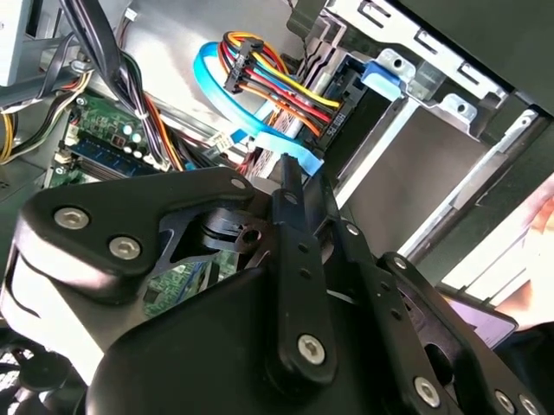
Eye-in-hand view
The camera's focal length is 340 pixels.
Checking pixel [286, 34] against pixel [296, 148], the one with less depth is pixel [296, 148].
When pixel [408, 157] and pixel [201, 194] are compared by camera distance, the farther is pixel [408, 157].
The estimated depth of pixel [548, 123] from the camera is 139 mm.
In the real scene, pixel [30, 182] and pixel [286, 34] are separated by 261 mm, point to point.
Judging by eye, pixel [37, 125] is 300 mm from the camera.
The depth of pixel [30, 182] is 307 mm.
Pixel [408, 157] and pixel [201, 194] sit about 196 mm from each other.
